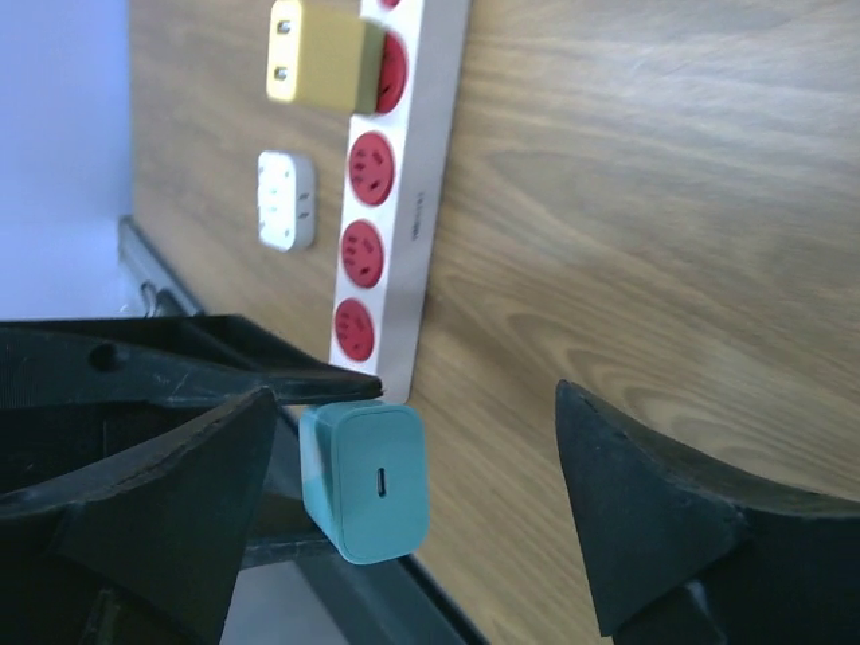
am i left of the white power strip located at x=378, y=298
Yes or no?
no

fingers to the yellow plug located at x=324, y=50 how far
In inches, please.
The yellow plug located at x=324, y=50 is 6.3 inches away.

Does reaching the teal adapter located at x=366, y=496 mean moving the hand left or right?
Should be left.

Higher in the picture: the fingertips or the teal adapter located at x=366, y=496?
The fingertips are higher in the picture.

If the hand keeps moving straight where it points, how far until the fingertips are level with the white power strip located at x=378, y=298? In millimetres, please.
112 millimetres ahead.

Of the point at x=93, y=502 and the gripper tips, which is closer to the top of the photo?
The gripper tips are closer to the top edge than the point at x=93, y=502.

